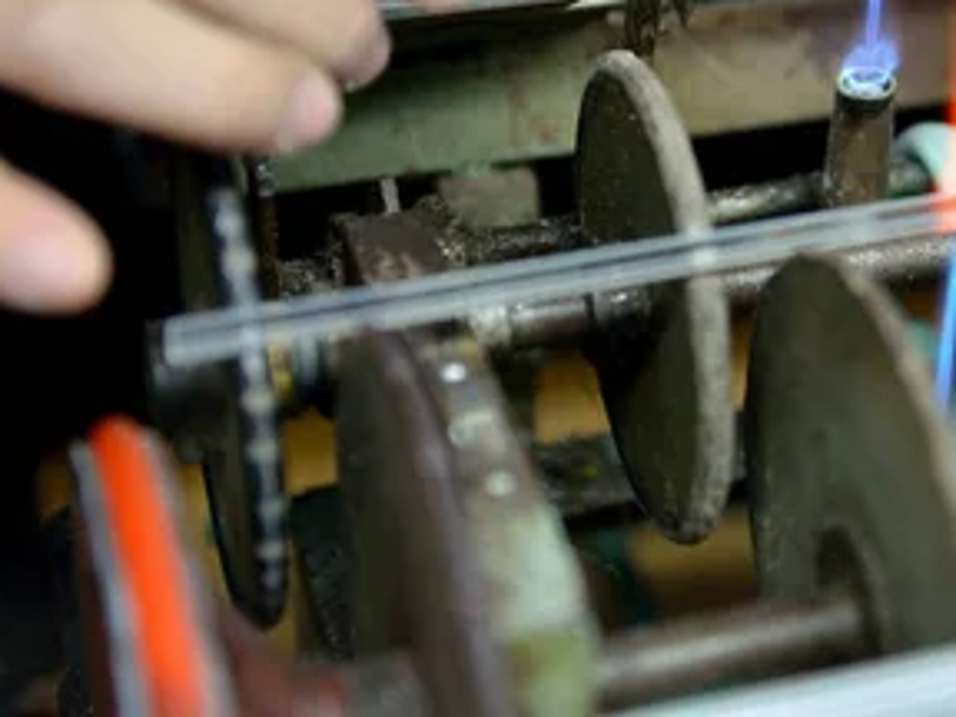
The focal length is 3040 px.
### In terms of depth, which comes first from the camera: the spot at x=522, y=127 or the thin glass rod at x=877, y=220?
the thin glass rod at x=877, y=220

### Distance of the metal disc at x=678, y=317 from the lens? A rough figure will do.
0.52 m

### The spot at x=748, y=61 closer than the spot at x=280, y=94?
no

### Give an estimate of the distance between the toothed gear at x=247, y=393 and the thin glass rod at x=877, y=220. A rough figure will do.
0.11 m

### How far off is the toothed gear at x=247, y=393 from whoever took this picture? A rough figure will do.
0.48 m

